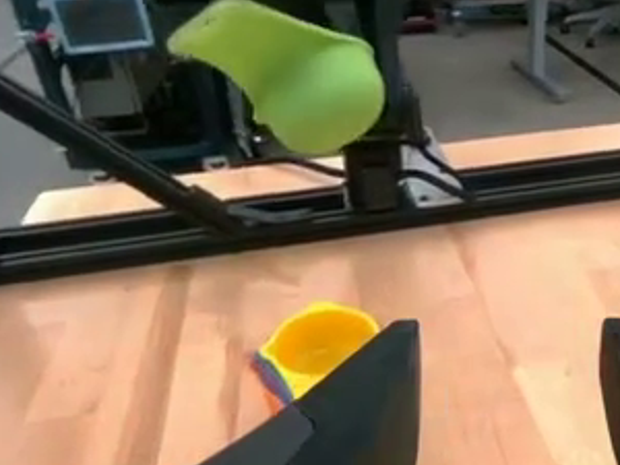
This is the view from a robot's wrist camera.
**Can you tell me which is farther away, the green measuring cup at (286,63) or the black frame rail at (461,195)?**
The black frame rail.

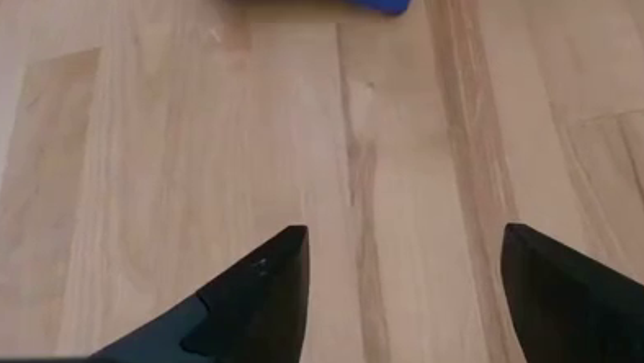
**Can you tell me which is farther away, the surface at (95,59) or the surface at (46,321)?**
The surface at (95,59).

